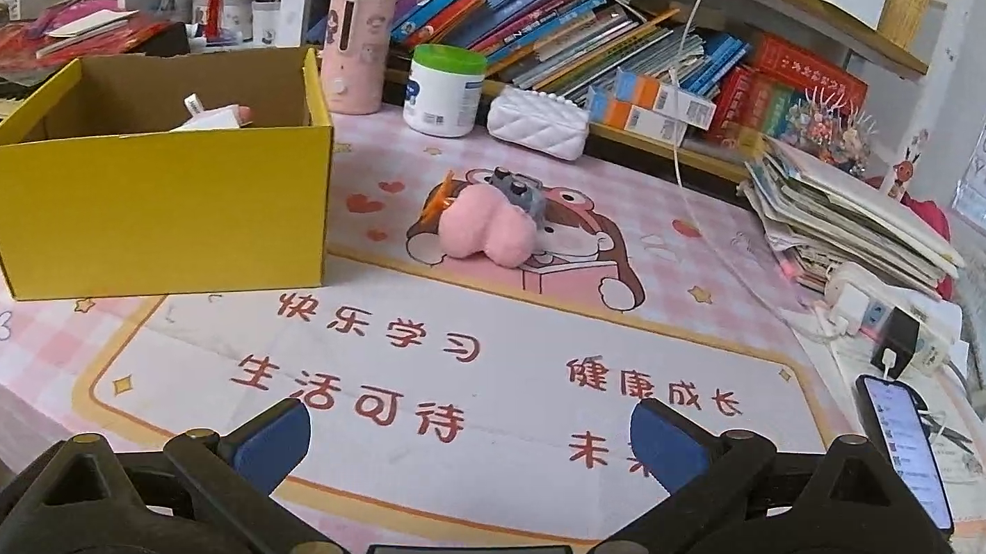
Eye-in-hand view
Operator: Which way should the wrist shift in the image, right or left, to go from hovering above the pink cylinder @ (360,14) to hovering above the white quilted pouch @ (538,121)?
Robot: right
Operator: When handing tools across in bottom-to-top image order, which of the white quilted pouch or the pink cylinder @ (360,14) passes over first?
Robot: the white quilted pouch
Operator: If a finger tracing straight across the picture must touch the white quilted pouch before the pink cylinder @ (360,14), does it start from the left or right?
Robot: right
